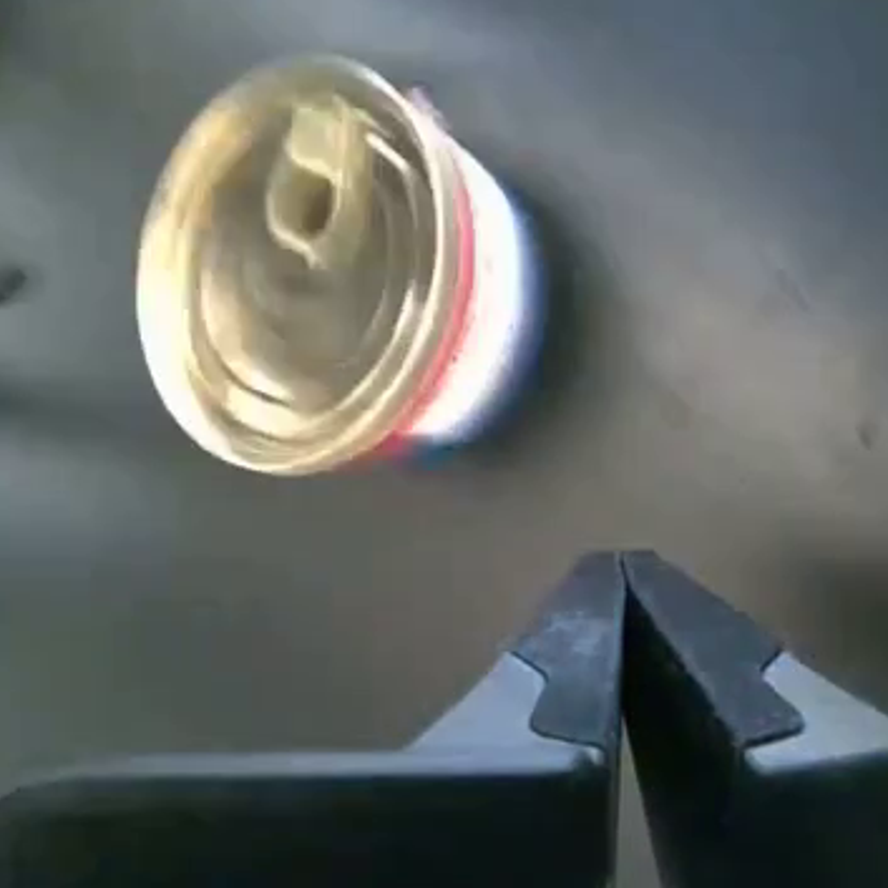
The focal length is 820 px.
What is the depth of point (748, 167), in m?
0.185
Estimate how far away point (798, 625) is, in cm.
17.1
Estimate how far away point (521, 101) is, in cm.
21.8
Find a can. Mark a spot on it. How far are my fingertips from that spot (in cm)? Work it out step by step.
Where the fingertips would meet: pixel (624, 581), depth ≈ 10.9 cm
Can: pixel (340, 300), depth ≈ 17.6 cm
Ahead = object depth − fingertip depth = 17.6 − 10.9 = 6.7 cm
Right of the fingertips ≈ -5.5 cm
Down from the fingertips ≈ -4.9 cm
Straight-line distance = √(ahead² + right² + down²) = √(6.7² + (-5.5)² + (-4.9)²) = 10.0 cm
